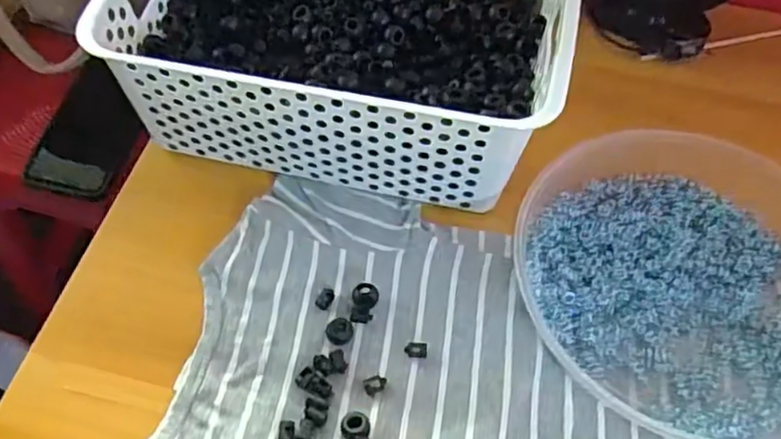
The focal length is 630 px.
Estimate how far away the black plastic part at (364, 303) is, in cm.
42.3
